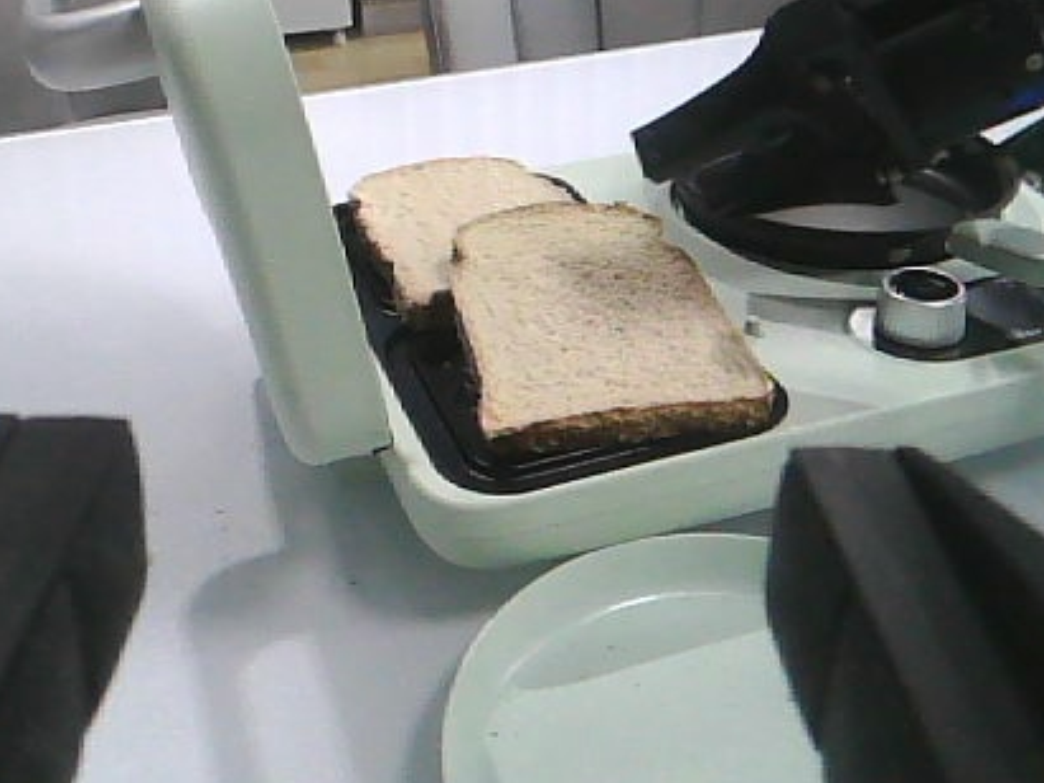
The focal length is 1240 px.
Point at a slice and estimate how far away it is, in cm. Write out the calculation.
Pixel: (600, 341)
Endpoints: (464, 335), (722, 311)
Apparent size = sqrt((722 - 464)^2 + (335 - 311)^2) = 259 px
True size: about 10.2 cm
Depth = focal length * true size / apparent size = 1240 * 10.2 / 259 = 48.8 cm
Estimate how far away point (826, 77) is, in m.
0.42
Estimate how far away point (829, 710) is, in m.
0.10
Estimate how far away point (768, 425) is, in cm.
44.7
